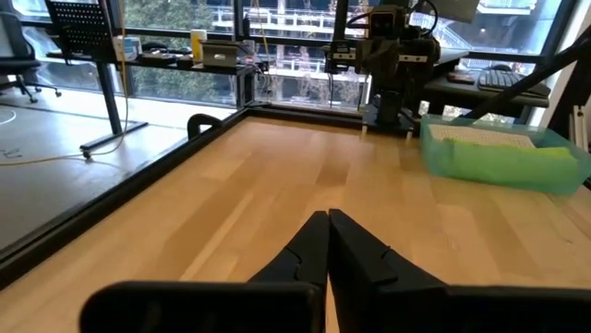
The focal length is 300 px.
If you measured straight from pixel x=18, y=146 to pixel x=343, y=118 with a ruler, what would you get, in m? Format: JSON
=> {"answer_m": 3.08}
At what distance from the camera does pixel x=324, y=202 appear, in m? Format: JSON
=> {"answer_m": 0.45}
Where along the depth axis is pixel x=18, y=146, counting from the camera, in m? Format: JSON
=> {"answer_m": 2.55}
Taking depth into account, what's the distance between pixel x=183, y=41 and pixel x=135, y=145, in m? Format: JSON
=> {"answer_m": 1.18}
